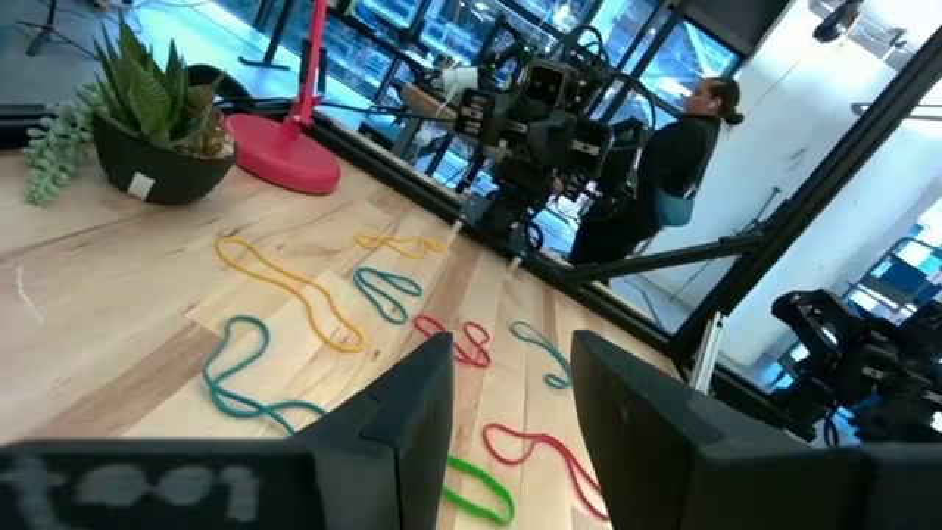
the white label seen at column 142, row 183 left/right of gripper: Left.
fingertip approach offset of the white label seen at column 142, row 183: 27.2 cm.
